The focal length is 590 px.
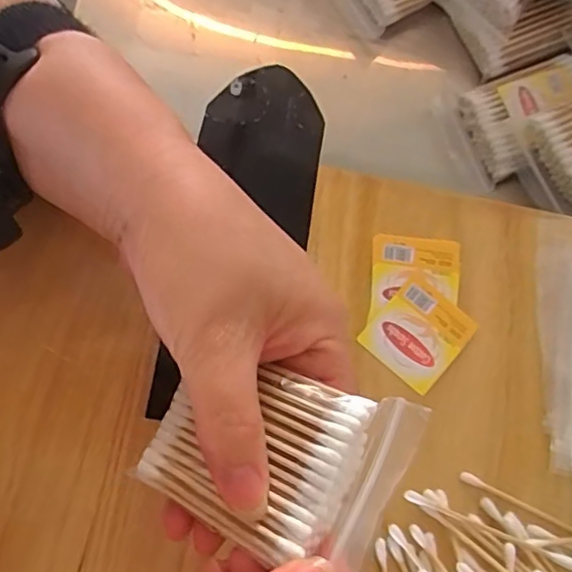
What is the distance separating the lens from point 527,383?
0.27 meters

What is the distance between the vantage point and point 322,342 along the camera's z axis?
0.661ft

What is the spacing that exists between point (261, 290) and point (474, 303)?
0.441 feet

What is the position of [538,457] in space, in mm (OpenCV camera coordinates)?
(115, 78, 266)

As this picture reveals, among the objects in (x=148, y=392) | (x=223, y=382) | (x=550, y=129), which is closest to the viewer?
(x=223, y=382)

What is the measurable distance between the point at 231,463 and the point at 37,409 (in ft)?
0.40

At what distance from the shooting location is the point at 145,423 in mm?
262

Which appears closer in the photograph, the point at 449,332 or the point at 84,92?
the point at 84,92

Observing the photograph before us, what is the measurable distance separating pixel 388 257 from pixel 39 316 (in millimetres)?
166

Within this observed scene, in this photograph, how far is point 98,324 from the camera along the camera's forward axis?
27.1 cm

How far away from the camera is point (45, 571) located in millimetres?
248

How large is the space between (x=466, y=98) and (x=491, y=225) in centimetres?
10.1

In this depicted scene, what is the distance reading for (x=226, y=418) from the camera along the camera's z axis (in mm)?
181

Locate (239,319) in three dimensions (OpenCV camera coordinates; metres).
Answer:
(-0.015, 0.011, 0.191)

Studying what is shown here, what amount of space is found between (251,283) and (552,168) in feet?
0.74

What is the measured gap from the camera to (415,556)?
0.808 feet

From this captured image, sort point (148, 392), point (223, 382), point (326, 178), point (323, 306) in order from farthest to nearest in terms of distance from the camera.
point (326, 178) > point (148, 392) > point (323, 306) > point (223, 382)

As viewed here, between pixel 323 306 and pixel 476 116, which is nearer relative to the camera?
pixel 323 306

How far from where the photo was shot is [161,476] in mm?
207

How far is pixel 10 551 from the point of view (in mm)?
250

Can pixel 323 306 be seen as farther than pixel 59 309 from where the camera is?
No

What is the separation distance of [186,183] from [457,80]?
235 mm

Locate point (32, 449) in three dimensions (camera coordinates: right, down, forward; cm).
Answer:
(-11.2, 7.3, 25.8)
